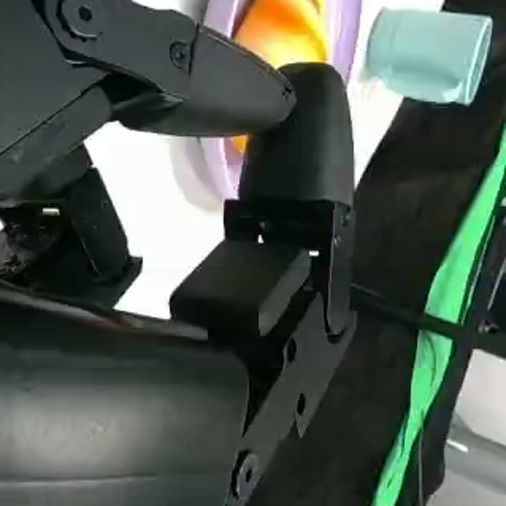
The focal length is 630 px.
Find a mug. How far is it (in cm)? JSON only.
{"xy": [430, 54], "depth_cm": 53.1}
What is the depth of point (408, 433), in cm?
87.8
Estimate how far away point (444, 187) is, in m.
0.970
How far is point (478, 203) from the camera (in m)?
0.968
